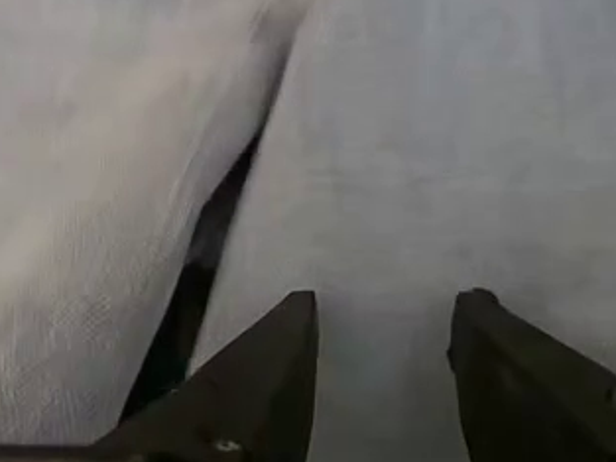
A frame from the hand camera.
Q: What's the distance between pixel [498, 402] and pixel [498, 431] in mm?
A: About 4mm
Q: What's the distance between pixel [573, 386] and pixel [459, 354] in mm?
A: About 29mm
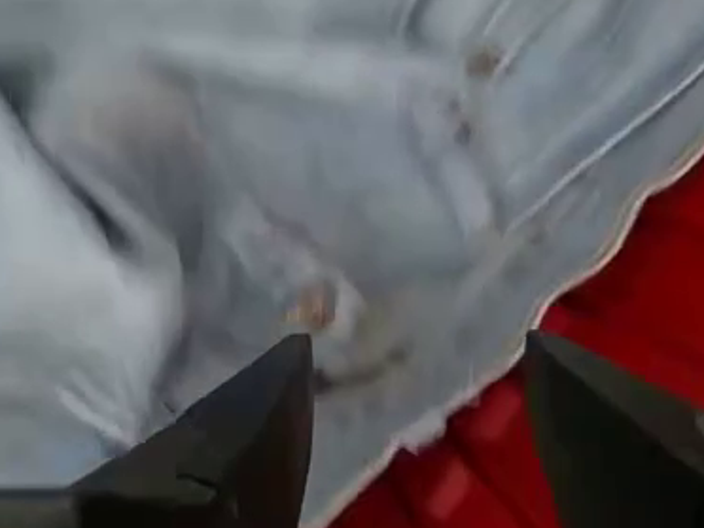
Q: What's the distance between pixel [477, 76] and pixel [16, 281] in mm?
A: About 153mm
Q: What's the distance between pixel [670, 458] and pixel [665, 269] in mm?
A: About 118mm
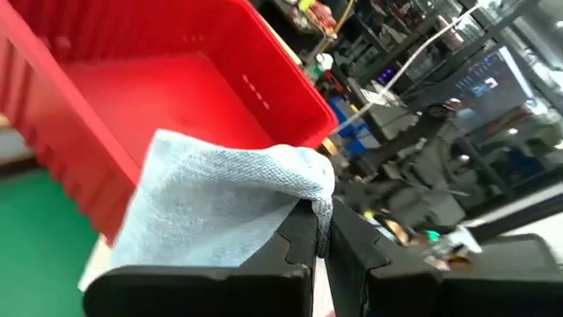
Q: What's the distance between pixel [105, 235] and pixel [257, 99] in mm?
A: About 527mm
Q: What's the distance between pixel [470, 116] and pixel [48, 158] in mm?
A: About 1551mm
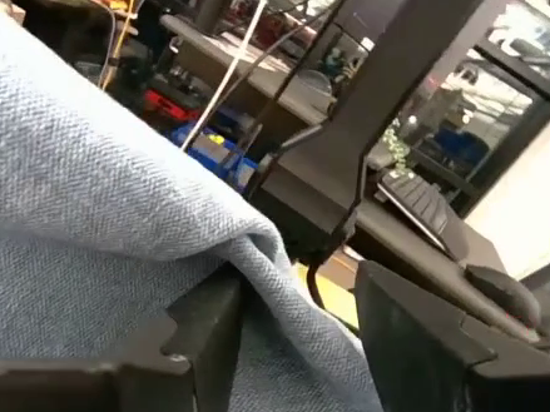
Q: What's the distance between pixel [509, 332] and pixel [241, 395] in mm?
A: About 573mm
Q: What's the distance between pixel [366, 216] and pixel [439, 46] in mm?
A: About 363mm
